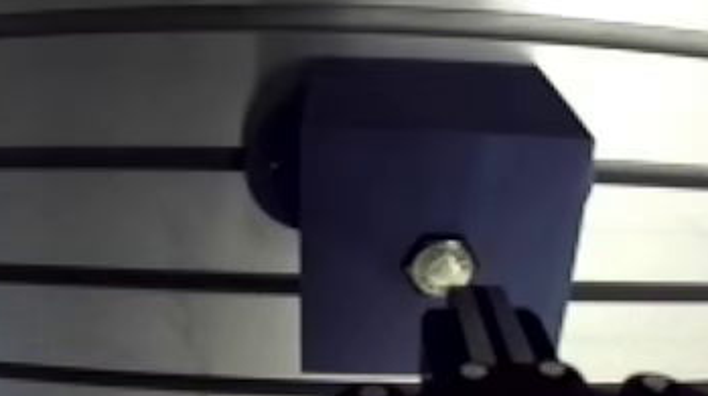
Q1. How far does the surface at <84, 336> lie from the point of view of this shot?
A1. It's about 11.9 inches away.

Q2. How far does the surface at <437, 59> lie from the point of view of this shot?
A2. It's about 9.9 inches away.

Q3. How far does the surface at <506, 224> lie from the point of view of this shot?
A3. It's about 7.8 inches away.

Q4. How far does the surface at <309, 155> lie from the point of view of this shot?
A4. It's about 7.5 inches away.

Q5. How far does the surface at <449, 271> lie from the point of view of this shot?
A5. It's about 7.9 inches away.

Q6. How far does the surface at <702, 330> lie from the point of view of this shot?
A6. It's about 11.8 inches away.

